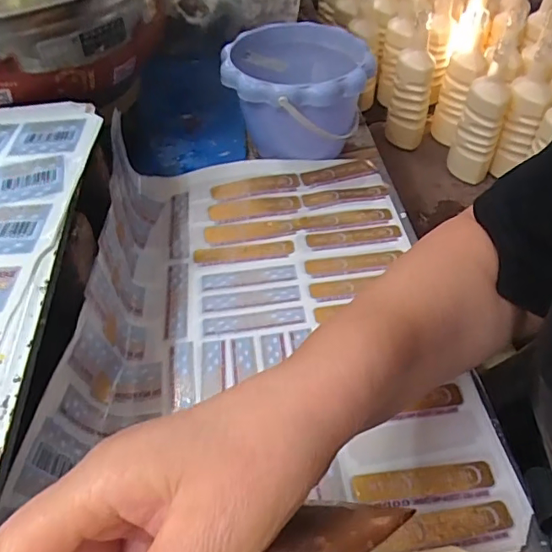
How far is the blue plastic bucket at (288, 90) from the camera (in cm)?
56.0
